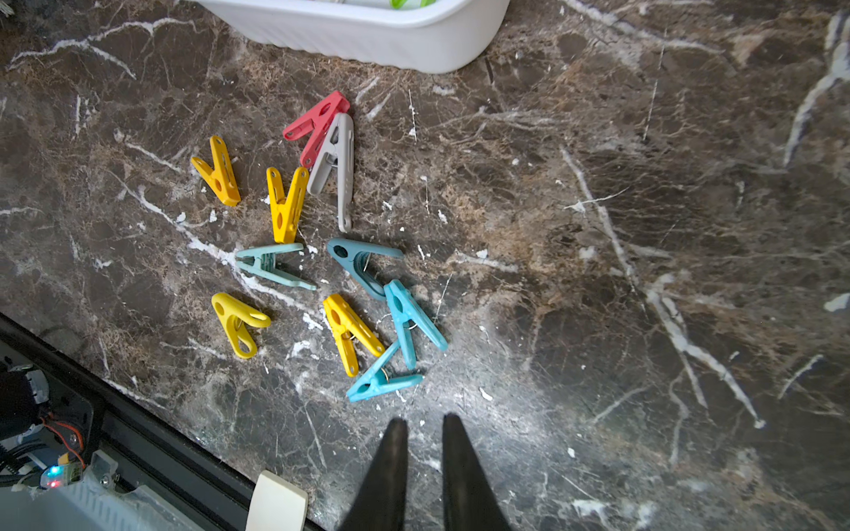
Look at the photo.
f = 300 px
Question: Up-down offset from the TCP line to the yellow clothespin at column 219, row 178, per the wrist camera?
Answer: Nudge it 0.04 metres up.

Question: Determine if the end effector, advanced 0.061 metres along its pointing direction, would still be short of the yellow peg at column 234, row 312.
Answer: Yes.

Question: Give the horizontal offset in the image from the fingertips to the light-blue clothespin at column 373, row 384.
Answer: Maybe 0.04 metres to the left.

Question: By how much, and which way, is the yellow peg at column 234, row 312 off to the side of the gripper?
Answer: My estimate is 0.15 metres to the left.

Question: Align with the yellow clothespin at column 219, row 178: left or right?
Answer: Looks like left.

